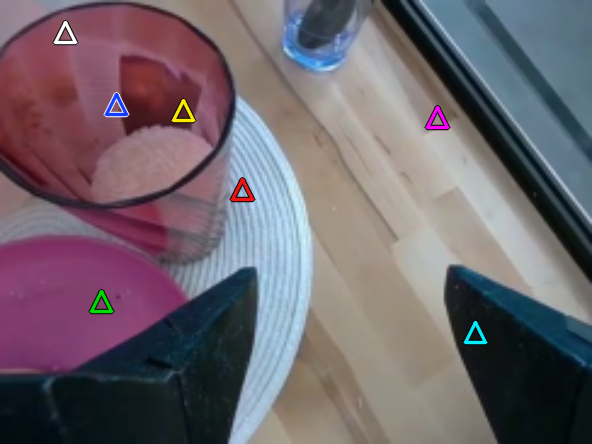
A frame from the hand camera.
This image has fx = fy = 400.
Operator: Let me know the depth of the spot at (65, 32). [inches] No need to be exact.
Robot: 7 inches
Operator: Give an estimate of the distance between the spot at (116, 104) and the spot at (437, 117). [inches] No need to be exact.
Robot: 10 inches
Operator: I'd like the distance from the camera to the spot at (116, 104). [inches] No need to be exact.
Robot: 8 inches
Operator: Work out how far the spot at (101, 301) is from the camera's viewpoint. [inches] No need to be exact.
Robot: 11 inches
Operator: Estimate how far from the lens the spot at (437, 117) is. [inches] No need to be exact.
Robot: 14 inches
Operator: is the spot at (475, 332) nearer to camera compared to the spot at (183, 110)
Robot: yep
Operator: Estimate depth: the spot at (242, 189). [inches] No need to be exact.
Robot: 12 inches
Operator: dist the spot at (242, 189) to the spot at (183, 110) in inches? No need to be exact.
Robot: 4 inches
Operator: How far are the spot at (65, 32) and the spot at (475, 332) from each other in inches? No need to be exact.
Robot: 7 inches
